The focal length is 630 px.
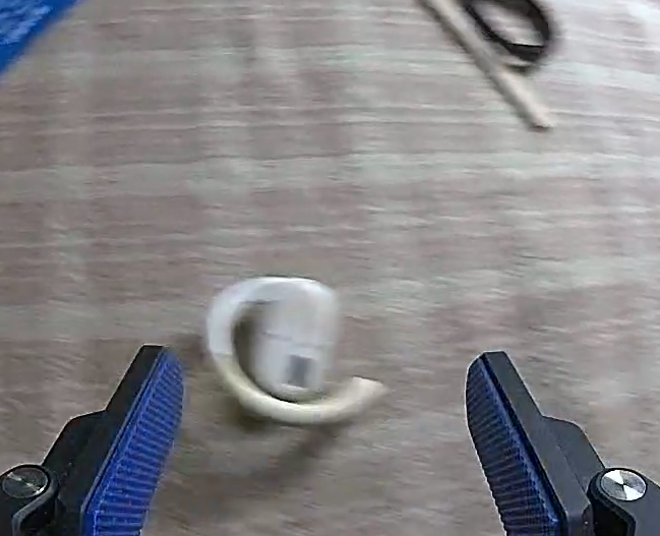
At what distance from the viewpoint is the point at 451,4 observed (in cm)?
21.0

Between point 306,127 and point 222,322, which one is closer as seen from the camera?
point 222,322

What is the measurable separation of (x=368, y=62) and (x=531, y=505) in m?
0.152

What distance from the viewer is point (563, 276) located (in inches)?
7.50

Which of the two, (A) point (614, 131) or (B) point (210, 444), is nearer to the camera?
(B) point (210, 444)

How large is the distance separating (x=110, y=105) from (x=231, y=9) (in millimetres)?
52

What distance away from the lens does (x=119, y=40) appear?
17.6 cm

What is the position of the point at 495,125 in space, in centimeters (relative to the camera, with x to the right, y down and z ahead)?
(5.5, -4.6, 20.0)

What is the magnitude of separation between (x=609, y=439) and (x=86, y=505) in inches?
6.27

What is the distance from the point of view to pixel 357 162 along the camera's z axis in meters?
0.184

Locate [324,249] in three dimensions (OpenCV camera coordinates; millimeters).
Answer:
(-1, -5, 175)

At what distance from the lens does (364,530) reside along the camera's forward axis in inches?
6.14

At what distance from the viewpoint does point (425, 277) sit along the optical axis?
17.9 centimetres

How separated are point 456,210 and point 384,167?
0.025 meters

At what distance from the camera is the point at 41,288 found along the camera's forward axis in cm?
15.3

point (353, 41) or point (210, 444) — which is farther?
point (353, 41)

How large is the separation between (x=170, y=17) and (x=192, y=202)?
0.208 ft

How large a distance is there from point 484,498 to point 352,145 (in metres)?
0.110

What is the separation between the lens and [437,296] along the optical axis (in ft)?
0.585

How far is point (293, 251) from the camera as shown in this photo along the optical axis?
17.2cm

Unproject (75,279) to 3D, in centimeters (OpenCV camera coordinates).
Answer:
(-6.7, 0.4, 15.6)
